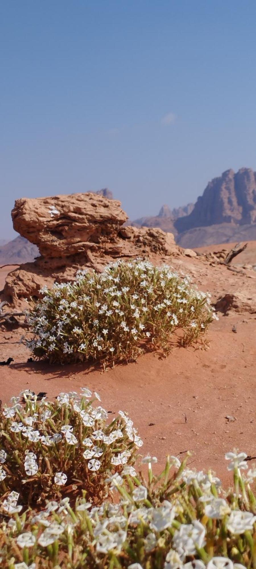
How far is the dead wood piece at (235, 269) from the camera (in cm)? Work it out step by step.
Opposite edges: (226, 268), (244, 270)
Physical size ≈ 38.6 cm
Apparent size = √((244 − 226)² + (270 − 268)²) = 18 px
Focal length ≈ 460 px
Depth = focal length × physical size ÷ apparent size = 460 × 38.6 ÷ 18 = 986.4 cm
